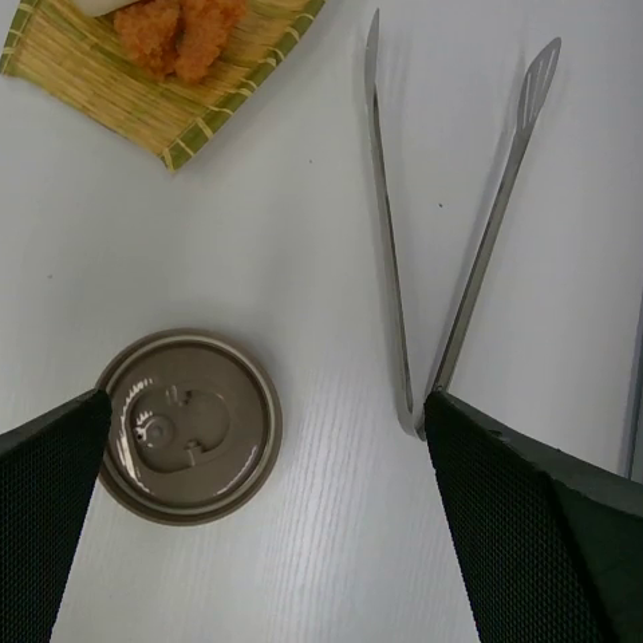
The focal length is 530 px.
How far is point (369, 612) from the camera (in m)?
0.325
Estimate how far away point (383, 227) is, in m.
0.349
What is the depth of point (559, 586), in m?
0.080
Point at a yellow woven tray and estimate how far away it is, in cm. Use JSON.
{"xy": [67, 52], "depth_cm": 32.1}
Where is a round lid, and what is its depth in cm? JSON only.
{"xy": [192, 448], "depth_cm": 31.9}
